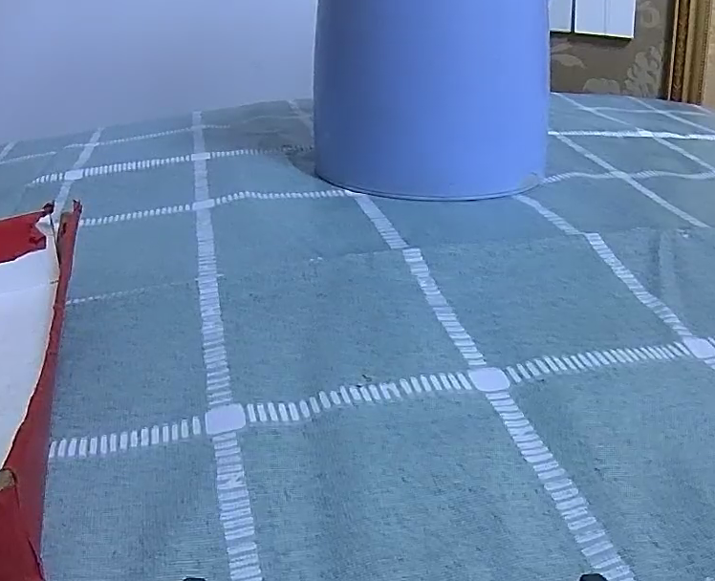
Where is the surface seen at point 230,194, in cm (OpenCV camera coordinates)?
(-7.4, -5.8, 41.6)

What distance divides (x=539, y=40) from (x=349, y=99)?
118 millimetres

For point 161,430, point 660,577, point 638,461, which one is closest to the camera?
point 660,577

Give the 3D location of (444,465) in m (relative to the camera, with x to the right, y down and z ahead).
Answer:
(0.025, 0.049, 0.197)

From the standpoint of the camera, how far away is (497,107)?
1.288ft

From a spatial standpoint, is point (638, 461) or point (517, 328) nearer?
point (638, 461)

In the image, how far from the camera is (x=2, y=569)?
0.499 ft

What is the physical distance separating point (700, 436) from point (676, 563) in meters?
0.061

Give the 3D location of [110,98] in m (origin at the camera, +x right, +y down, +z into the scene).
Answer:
(-0.387, -0.314, 1.062)

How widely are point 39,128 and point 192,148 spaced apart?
70.3cm

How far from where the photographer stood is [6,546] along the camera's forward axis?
0.151 metres

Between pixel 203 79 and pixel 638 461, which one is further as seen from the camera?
pixel 203 79

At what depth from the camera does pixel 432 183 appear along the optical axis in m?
0.401

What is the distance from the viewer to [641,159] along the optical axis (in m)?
0.492

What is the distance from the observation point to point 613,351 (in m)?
0.253

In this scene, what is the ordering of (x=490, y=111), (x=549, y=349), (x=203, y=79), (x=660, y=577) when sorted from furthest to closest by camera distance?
(x=203, y=79), (x=490, y=111), (x=549, y=349), (x=660, y=577)

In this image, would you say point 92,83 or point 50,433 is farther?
point 92,83

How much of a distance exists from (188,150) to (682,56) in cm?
71.4

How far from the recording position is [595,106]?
0.660 m

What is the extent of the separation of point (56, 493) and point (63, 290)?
7.5 centimetres

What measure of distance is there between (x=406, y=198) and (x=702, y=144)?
0.310 meters

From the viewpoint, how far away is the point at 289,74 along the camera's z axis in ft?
3.434

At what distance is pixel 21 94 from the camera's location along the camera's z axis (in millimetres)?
1054
